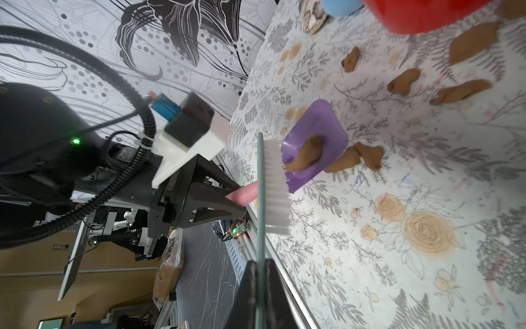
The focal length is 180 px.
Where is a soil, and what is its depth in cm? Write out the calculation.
Location: (306, 155)
Opposite edges: (298, 148), (313, 163)
Span in the image = sqrt((313 - 298)^2 + (163 - 148)^2) = 21 px
Physical span ≈ 2.1 cm
Distance = focal length * physical span / span in the image = 180 * 2.1 / 21 = 18.0 cm
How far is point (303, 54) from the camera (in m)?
0.43
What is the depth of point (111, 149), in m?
0.19
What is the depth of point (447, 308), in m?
0.17
